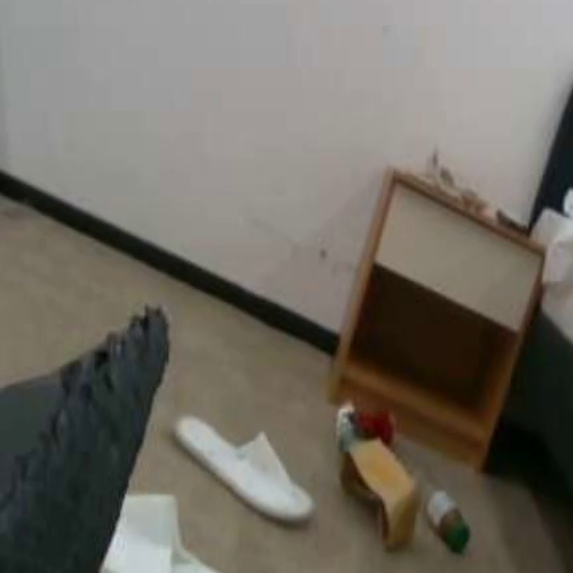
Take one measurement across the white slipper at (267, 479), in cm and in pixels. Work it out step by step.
True size ≈ 25.1 cm
Endpoints: (201, 419), (308, 517)
Apparent size = √((308 − 201)² + (517 − 419)²) = 145 px
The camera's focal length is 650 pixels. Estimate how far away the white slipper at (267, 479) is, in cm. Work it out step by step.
Depth = focal length × true size ÷ apparent size = 650 × 25.1 ÷ 145 = 112.5 cm
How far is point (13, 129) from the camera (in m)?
1.72
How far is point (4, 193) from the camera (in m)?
1.75
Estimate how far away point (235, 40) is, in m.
1.71
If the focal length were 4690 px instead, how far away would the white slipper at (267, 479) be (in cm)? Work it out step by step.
Depth = focal length × true size ÷ apparent size = 4690 × 25.1 ÷ 145 = 811.9 cm
